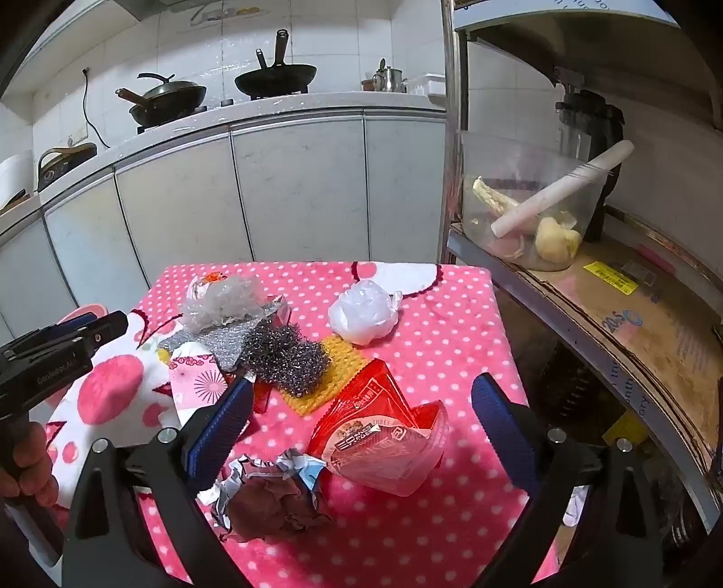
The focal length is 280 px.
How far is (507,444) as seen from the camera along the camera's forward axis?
2.89 inches

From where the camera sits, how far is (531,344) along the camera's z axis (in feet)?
1.712

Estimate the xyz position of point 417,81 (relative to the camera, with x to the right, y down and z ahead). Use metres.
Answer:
(0.187, -0.737, 0.715)

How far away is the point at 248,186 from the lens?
0.714 m

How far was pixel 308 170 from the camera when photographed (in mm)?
754

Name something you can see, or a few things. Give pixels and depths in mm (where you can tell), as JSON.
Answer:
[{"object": "dark blender", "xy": [588, 122]}, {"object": "white rolling pin", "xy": [565, 190], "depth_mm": 278}]

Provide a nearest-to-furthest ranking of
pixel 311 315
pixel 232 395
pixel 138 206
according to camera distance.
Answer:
pixel 232 395
pixel 311 315
pixel 138 206

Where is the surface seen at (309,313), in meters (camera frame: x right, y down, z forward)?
(-0.061, 0.016, 0.315)

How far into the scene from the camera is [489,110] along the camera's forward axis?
67.1 centimetres

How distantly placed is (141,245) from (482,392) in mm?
961

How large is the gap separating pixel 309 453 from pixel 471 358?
16.8 centimetres

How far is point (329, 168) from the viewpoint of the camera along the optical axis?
0.769 metres

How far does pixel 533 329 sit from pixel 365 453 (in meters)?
0.513

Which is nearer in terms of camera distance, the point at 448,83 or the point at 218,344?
the point at 218,344

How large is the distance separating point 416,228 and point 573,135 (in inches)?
26.62

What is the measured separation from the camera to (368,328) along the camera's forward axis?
24.6cm

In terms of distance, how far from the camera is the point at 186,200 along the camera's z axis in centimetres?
66.2

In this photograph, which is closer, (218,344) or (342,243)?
(218,344)
